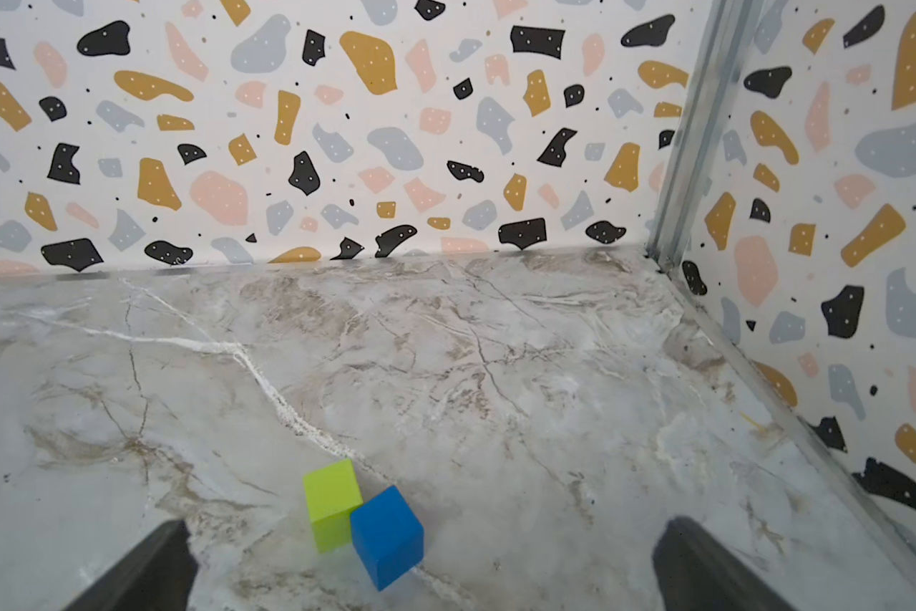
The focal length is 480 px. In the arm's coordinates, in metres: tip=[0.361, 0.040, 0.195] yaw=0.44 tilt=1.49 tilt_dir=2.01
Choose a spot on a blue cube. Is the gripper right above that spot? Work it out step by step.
Blue cube: pixel (386, 536)
Spot straight below the gripper: below the picture
Error right in the picture ≈ -0.020 m
Error up in the picture ≈ 0.092 m
Picture right, in the arm's axes = (cos(yaw), sin(yaw)) = (cos(0.44), sin(0.44)) = (0.905, 0.426)
Picture up, in the arm's axes = (-sin(yaw), cos(yaw)) = (-0.426, 0.905)
Move = error right × picture right + error up × picture up = -0.020 × (0.905, 0.426) + 0.092 × (-0.426, 0.905) = (-0.057, 0.075) m
Goal = tip + move = (0.361, 0.040) + (-0.057, 0.075) = (0.304, 0.115) m
Length of the move = √((-0.057)² + 0.075²) = 0.094 m
Lined up (within 0.02 m)? 0.094 ≥ 0.02, so no
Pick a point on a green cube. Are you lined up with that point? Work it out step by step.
Green cube: pixel (332, 503)
Spot straight below the gripper: below the picture
Error right in the picture ≈ -0.050 m
Error up in the picture ≈ 0.110 m
Picture right, in the arm's axes = (cos(yaw), sin(yaw)) = (cos(0.44), sin(0.44)) = (0.905, 0.426)
Picture up, in the arm's axes = (-sin(yaw), cos(yaw)) = (-0.426, 0.905)
Move = error right × picture right + error up × picture up = -0.050 × (0.905, 0.426) + 0.110 × (-0.426, 0.905) = (-0.092, 0.078) m
Goal = tip + move = (0.361, 0.040) + (-0.092, 0.078) = (0.269, 0.118) m
Length of the move = √((-0.092)² + 0.078²) = 0.121 m
Lined up (within 0.02 m)? 0.121 ≥ 0.02, so no
